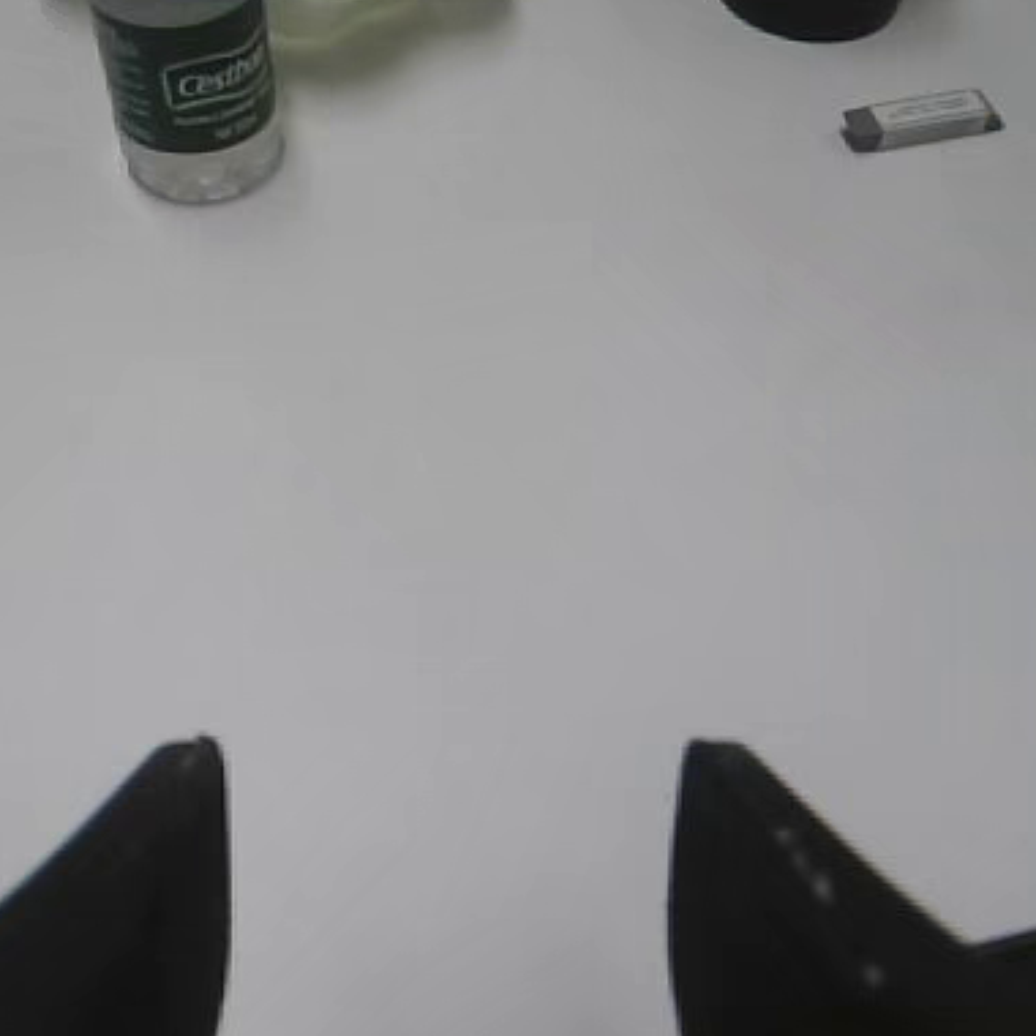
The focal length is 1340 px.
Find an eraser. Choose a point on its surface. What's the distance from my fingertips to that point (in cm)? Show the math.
Where the fingertips would meet: pixel (442, 830), depth: about 12.0 cm
Eraser: pixel (952, 115), depth: about 51.0 cm
Ahead = object depth - fingertip depth = 51.0 - 12.0 = 39.0 cm
Right of the fingertips: about 20.0 cm
Down from the fingertips: about -16.8 cm
Total distance = sqrt(ahead^2 + right^2 + down^2) = sqrt(39.0^2 + 20.0^2 + (-16.8)^2) = 46.9 cm
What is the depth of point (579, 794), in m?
0.358
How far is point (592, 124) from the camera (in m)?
0.520
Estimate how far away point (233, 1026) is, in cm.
32.3
